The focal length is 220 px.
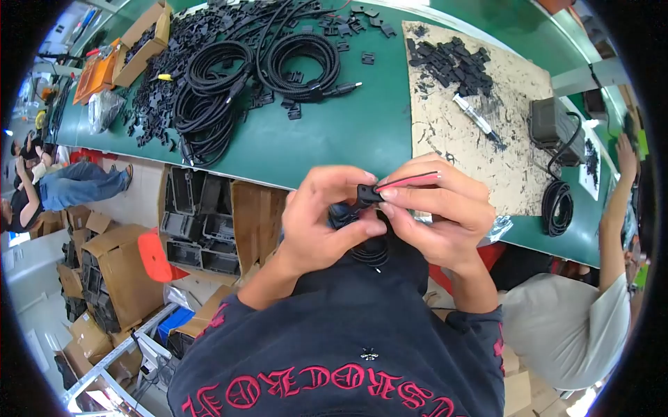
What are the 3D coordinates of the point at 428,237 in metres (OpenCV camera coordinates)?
(0.082, 0.023, 0.162)

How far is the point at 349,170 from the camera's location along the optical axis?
160 millimetres

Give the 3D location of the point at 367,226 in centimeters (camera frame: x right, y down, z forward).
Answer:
(3.0, 1.4, 16.5)

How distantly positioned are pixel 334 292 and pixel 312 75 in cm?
39.1

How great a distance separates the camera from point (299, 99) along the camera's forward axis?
31.0 centimetres

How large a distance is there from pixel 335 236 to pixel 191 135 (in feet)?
1.18

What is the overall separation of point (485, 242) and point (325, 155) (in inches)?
13.39

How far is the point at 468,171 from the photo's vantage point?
30.9cm

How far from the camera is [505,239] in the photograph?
1.053 ft

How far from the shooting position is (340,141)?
0.33 meters

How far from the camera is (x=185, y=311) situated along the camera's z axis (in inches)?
57.03

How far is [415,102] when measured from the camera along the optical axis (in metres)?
0.30

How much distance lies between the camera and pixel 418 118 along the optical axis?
0.30m

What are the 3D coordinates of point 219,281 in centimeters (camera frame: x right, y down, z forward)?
(-79.9, 52.8, 134.9)

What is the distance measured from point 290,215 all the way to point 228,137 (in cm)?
25.3

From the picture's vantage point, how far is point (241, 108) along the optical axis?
0.33 meters
